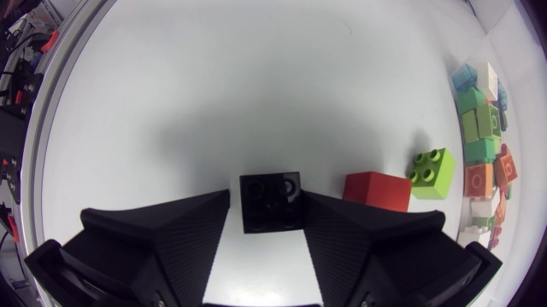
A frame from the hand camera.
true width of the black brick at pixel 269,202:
35 millimetres
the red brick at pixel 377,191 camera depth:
86 millimetres
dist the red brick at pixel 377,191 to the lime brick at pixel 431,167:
58 millimetres
